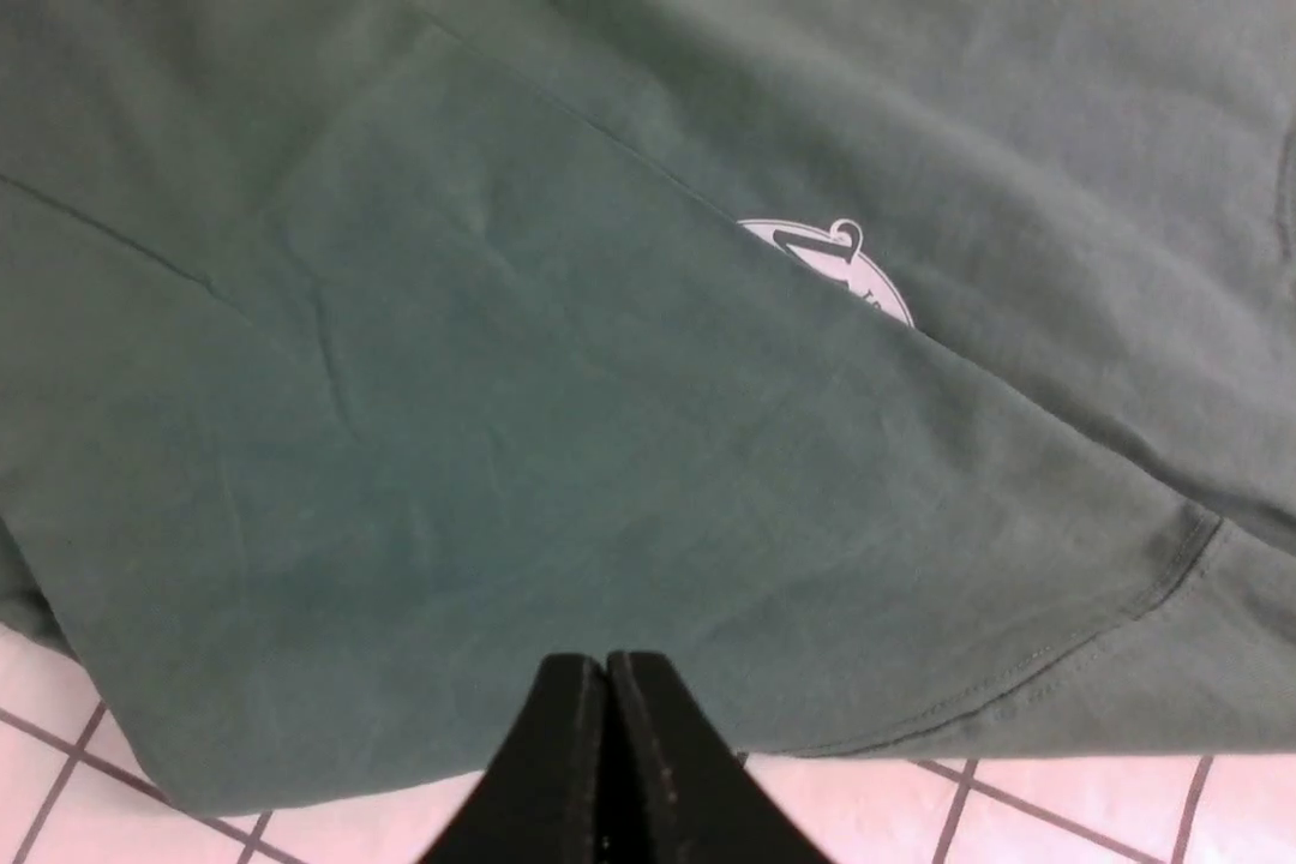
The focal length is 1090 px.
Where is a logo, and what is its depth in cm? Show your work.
Location: (833, 257)
Endpoints: (825, 275), (856, 223)
Apparent span = √((856 - 825)² + (275 - 223)²) = 61 px
Physical span ≈ 1.7 cm
Depth = focal length · physical span / apparent span = 1090 · 1.7 / 61 = 30.4 cm
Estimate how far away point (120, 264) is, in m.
0.300
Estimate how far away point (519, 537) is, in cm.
27.2
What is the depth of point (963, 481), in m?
0.271
